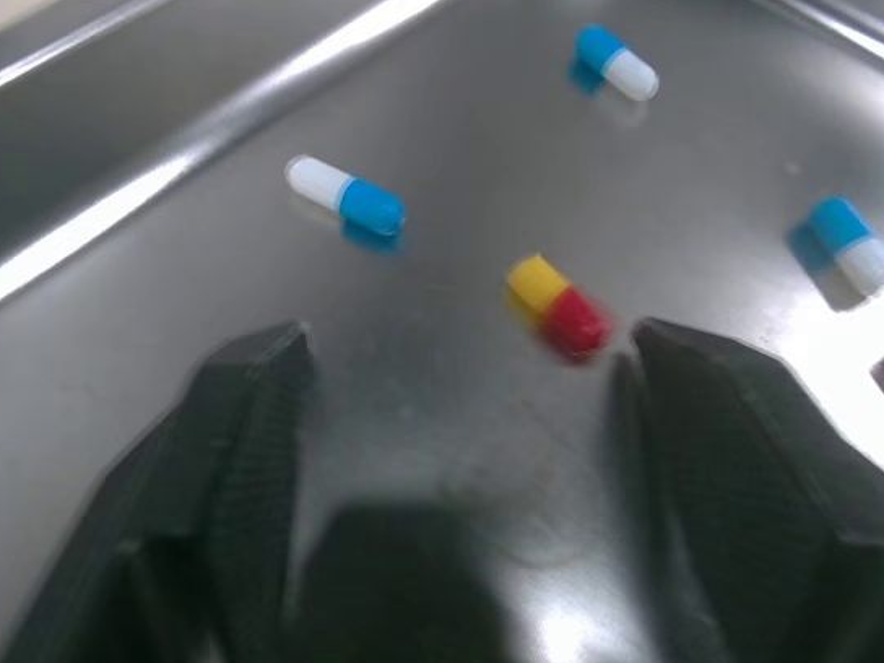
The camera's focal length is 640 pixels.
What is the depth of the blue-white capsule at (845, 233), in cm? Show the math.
Real span ≈ 1.7 cm
Endpoints: (823, 202), (882, 286)
Span in the image = √((882 − 823)² + (286 − 202)²) = 103 px
Distance from the camera = focal length × real span / span in the image = 640 × 1.7 / 103 = 10.6 cm
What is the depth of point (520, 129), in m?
0.127
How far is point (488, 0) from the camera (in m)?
0.147
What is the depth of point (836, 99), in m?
0.135
